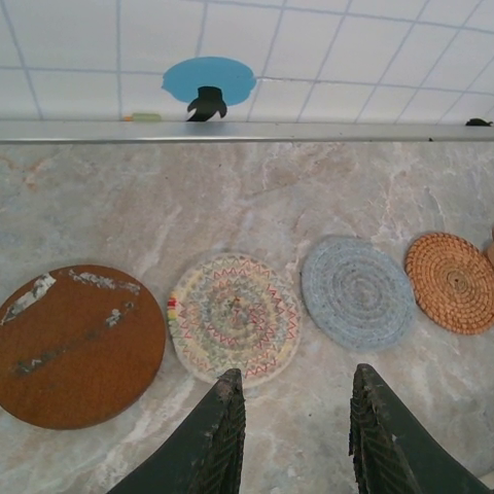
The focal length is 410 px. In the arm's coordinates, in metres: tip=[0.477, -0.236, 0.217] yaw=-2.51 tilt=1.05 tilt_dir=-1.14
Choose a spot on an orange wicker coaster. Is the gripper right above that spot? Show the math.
Orange wicker coaster: at (453, 278)
Spot straight below the gripper: (198, 452)
Offset right in the picture ≈ 0.228 m
Offset up in the picture ≈ 0.156 m
Picture right, in the arm's axes = (cos(yaw), sin(yaw)) = (cos(-2.51), sin(-2.51)) = (-0.807, -0.590)
Picture up, in the arm's axes = (-sin(yaw), cos(yaw)) = (0.590, -0.807)
Move = offset right · picture right + offset up · picture up = 0.228 · (-0.807, -0.590) + 0.156 · (0.590, -0.807) = (-0.092, -0.260) m
New position = tip + move = (0.477, -0.236) + (-0.092, -0.260) = (0.385, -0.496) m
Distance to move = √((-0.092)² + (-0.260)²) = 0.276 m
Lined up (within 0.02 m)? 0.276 ≥ 0.02, so no
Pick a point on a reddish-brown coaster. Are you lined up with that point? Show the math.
Reddish-brown coaster: at (73, 345)
Spot straight below the gripper: (198, 452)
Offset right in the picture ≈ -0.089 m
Offset up in the picture ≈ 0.060 m
Picture right, in the arm's axes = (cos(yaw), sin(yaw)) = (cos(-2.51), sin(-2.51)) = (-0.807, -0.590)
Picture up, in the arm's axes = (-sin(yaw), cos(yaw)) = (0.590, -0.807)
Move = offset right · picture right + offset up · picture up = -0.089 · (-0.807, -0.590) + 0.060 · (0.590, -0.807) = (0.107, 0.004) m
New position = tip + move = (0.477, -0.236) + (0.107, 0.004) = (0.584, -0.232) m
Distance to move = √(0.107² + 0.004²) = 0.107 m
Lined up (within 0.02 m)? 0.107 ≥ 0.02, so no
